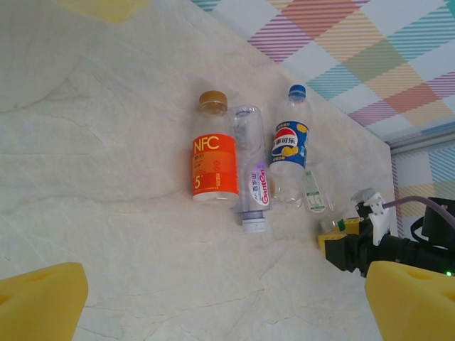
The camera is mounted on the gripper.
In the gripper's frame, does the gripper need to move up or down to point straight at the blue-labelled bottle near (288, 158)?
For pointing at the blue-labelled bottle near (288, 158), the required vertical shift in gripper coordinates is down.

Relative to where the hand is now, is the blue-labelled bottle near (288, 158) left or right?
To center on the blue-labelled bottle near (288, 158), the arm must translate right.

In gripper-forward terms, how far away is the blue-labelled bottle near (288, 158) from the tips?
For the fingertips to be even with the blue-labelled bottle near (288, 158), the arm must advance 32.8 cm.

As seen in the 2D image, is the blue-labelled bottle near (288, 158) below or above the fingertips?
The blue-labelled bottle near (288, 158) appears above the fingertips in the 2D image.

